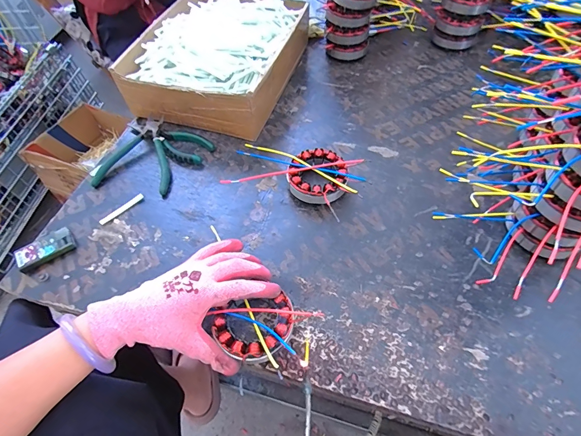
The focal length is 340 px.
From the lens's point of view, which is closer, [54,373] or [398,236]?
[54,373]

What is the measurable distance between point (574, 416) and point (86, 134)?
1292mm

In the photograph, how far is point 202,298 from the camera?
338 mm

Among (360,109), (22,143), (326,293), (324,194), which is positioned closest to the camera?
(326,293)

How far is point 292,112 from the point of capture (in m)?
0.610

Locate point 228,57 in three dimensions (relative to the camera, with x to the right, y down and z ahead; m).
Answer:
(-0.098, -0.250, 0.537)

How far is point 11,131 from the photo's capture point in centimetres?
101.2

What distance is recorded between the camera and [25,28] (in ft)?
3.707

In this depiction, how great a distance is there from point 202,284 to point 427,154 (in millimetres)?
397

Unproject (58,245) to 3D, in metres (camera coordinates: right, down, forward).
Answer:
(-0.304, 0.036, 0.451)

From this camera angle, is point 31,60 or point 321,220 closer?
point 321,220

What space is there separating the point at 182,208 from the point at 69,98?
1.043 meters

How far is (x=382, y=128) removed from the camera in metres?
0.578

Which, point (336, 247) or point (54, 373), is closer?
point (54, 373)

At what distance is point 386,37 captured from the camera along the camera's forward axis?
745 mm

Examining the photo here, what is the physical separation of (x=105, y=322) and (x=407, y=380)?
301 millimetres

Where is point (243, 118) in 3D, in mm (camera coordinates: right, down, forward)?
(-73, -155, 532)

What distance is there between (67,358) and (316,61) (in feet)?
2.105

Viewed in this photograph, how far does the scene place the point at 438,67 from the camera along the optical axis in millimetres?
676

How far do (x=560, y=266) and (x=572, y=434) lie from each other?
187 mm

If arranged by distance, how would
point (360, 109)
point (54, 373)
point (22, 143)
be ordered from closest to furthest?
point (54, 373)
point (360, 109)
point (22, 143)

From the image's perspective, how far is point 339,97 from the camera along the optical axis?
63.1 centimetres

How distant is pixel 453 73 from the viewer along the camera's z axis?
66.2cm
